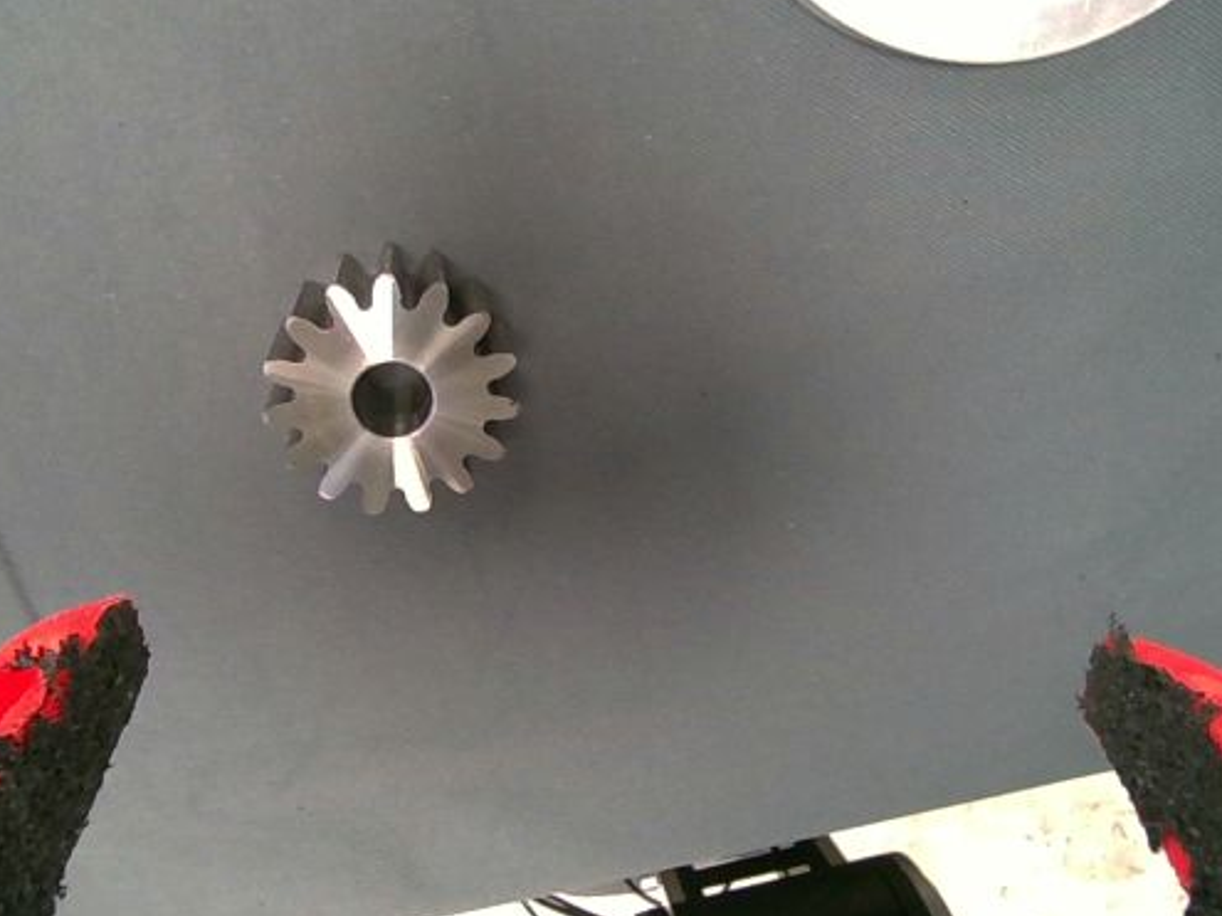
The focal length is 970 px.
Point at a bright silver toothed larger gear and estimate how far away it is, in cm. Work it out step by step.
Location: (391, 396)
Edge pixels: (321, 287), (468, 488)
Size in the image = sqrt((468 - 321)**2 + (488 - 287)**2) = 249 px
Actual size ~ 5.2 cm
Depth = focal length * actual size / size in the image = 970 * 5.2 / 249 = 20.3 cm
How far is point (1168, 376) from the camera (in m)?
0.253
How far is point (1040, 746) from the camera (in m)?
0.296
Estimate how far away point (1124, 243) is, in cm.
23.7
